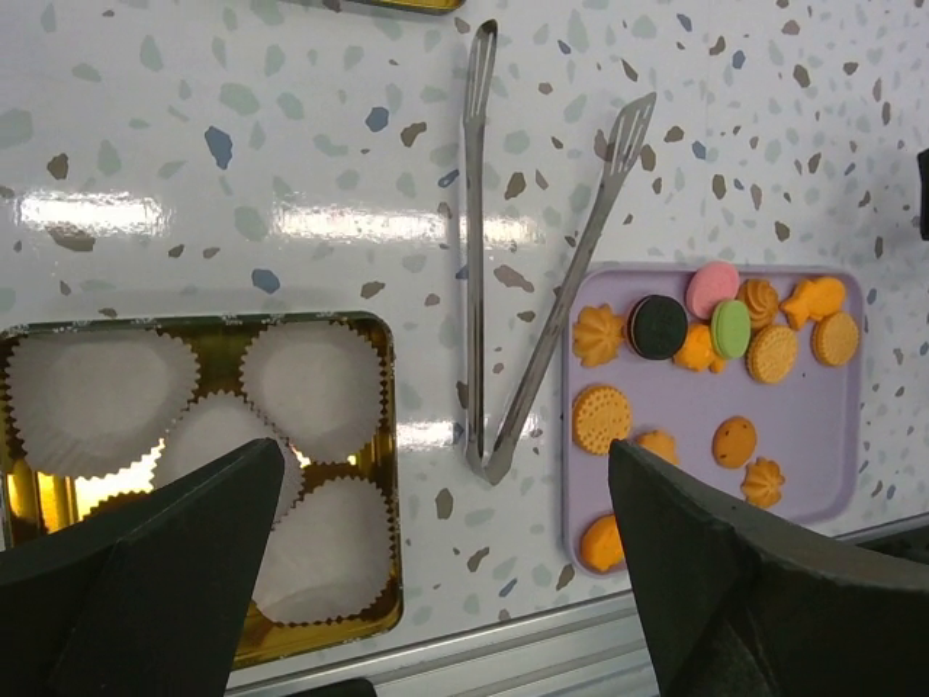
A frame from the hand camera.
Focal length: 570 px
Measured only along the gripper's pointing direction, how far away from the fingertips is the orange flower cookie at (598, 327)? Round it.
Approx. 19 cm
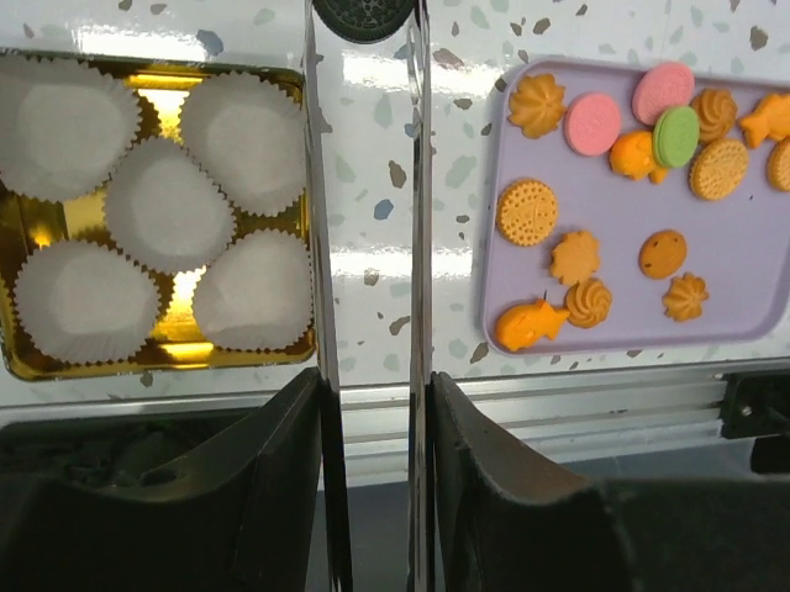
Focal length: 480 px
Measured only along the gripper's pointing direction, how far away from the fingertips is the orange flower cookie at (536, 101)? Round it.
Approx. 24 cm
